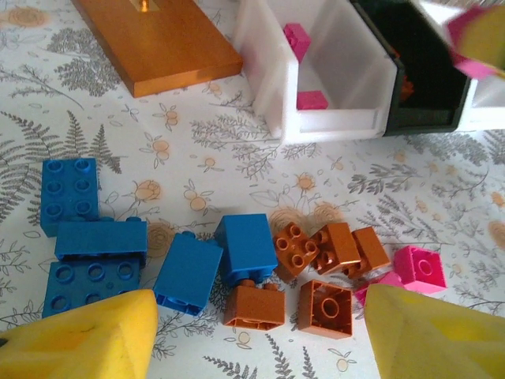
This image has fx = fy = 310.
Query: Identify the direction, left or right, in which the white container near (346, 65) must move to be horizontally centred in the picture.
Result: Left.
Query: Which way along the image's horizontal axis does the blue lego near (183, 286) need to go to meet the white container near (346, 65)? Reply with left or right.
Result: Right.
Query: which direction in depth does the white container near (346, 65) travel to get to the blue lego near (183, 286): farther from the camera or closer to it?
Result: Closer.
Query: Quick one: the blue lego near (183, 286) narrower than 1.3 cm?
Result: No.
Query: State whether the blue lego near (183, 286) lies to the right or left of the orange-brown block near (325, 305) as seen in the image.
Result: Left.
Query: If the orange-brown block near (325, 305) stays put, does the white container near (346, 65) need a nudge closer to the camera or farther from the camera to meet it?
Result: Closer.
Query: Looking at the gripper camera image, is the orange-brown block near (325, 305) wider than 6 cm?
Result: No.
